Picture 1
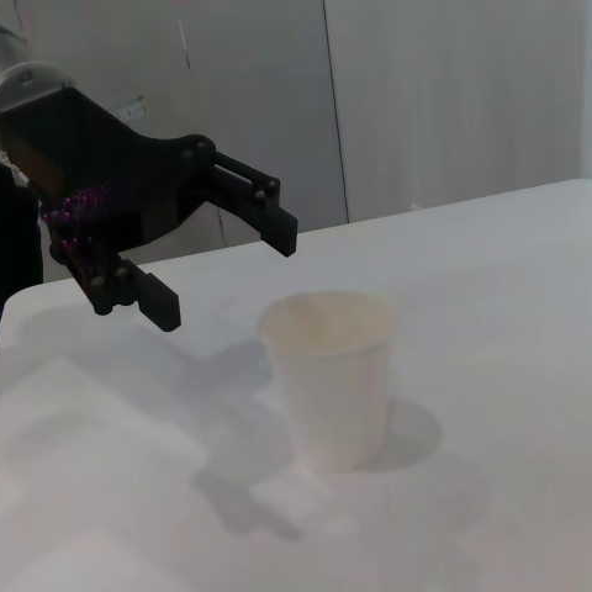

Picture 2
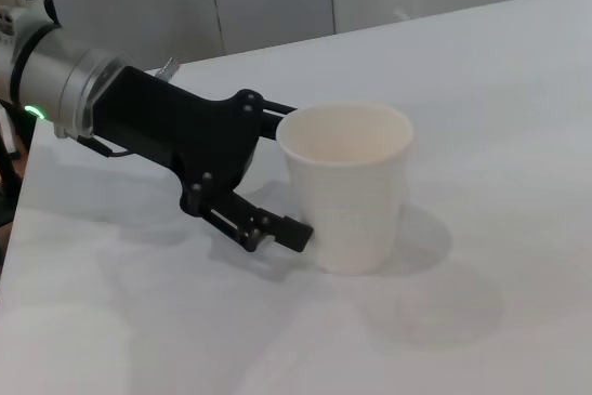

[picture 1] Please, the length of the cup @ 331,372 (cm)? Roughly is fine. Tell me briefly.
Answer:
Roughly 10 cm.
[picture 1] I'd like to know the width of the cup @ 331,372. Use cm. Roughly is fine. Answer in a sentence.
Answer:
It's about 6 cm across.
